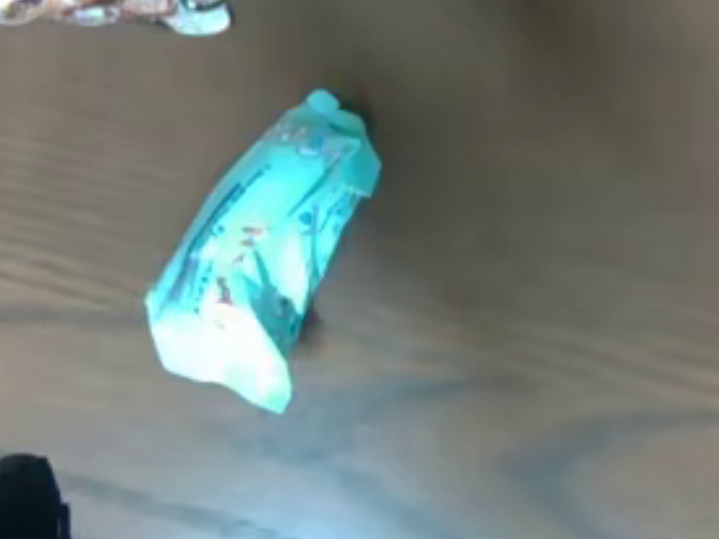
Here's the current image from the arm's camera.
The image puts the teal packet seen at <236, 286> at a depth of 29 cm.
The true length of the teal packet seen at <236, 286>, not its pixel size, is 12 cm.
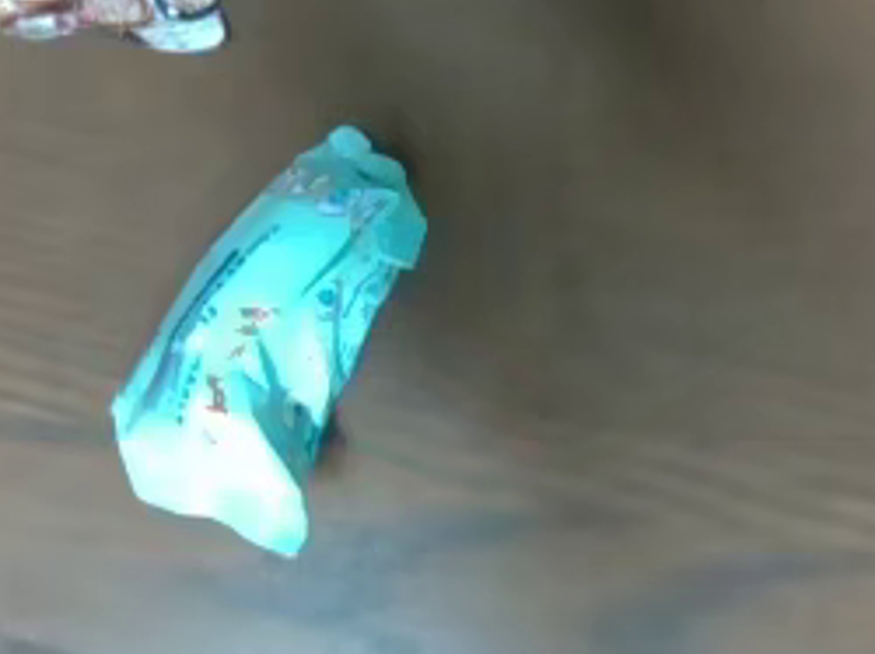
The image puts the teal packet seen at <239, 379> at a depth of 29 cm.
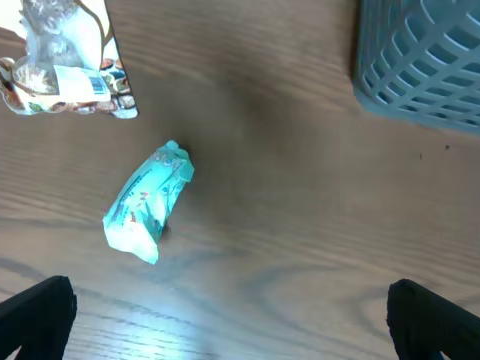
The image puts the teal packet seen at <140, 210> at a depth of 29 cm.
